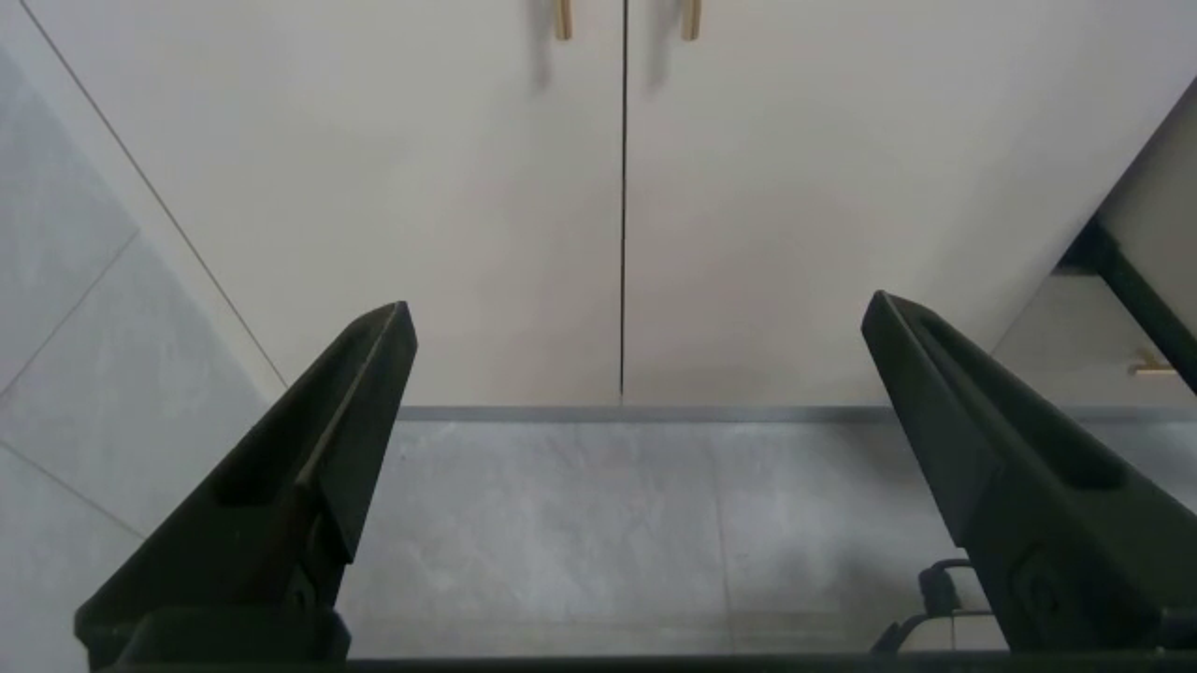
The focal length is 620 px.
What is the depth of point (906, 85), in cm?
42.7
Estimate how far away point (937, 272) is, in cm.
56.3
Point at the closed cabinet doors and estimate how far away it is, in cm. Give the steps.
Location: (842, 187)
Edge pixels: (629, 202), (1098, 202)
Size in pixels = 1098 − 629 = 469 px
True size ≈ 39.3 cm
Depth = focal length × true size / size in pixels = 620 × 39.3 / 469 = 52.0 cm
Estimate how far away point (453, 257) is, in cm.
53.9
